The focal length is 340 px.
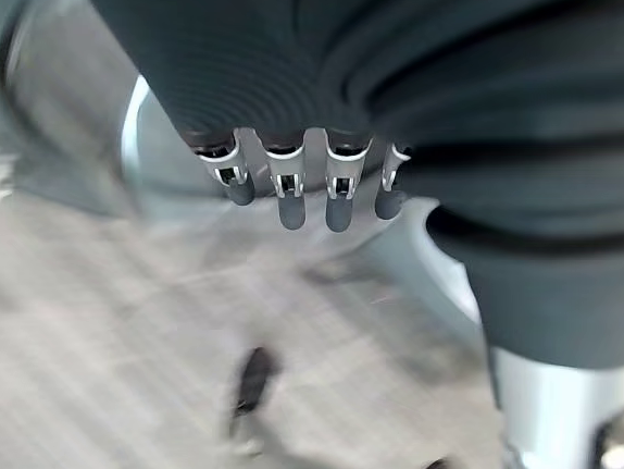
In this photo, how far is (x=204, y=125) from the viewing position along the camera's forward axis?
9.8 centimetres

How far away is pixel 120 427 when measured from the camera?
0.592 metres

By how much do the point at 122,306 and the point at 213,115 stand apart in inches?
25.42

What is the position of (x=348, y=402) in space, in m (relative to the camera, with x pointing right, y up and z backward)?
(0.075, -0.347, -0.674)

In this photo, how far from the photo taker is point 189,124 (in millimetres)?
99

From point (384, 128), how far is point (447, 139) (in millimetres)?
16

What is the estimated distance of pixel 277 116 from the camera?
8.9cm

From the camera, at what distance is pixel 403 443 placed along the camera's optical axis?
2.239 ft

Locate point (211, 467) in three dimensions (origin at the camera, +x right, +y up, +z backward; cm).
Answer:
(-18.6, -43.0, -60.2)

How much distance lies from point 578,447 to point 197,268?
65.9cm

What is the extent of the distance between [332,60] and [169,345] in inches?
26.36

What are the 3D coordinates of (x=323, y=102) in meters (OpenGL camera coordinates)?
(0.003, 0.030, -0.081)

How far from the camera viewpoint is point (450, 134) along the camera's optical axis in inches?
2.48

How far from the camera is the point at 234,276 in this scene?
67.5 centimetres

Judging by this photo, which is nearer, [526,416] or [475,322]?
[526,416]

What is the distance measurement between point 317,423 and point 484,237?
70.0 centimetres

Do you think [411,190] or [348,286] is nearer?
[411,190]

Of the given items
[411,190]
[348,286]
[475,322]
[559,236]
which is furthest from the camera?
[348,286]

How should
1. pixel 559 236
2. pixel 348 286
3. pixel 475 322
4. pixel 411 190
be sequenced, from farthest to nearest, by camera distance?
pixel 348 286 → pixel 475 322 → pixel 411 190 → pixel 559 236

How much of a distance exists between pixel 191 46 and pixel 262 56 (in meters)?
0.014

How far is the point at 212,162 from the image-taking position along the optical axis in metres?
0.148

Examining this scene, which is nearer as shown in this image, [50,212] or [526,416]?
[526,416]

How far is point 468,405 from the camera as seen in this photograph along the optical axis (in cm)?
72.9
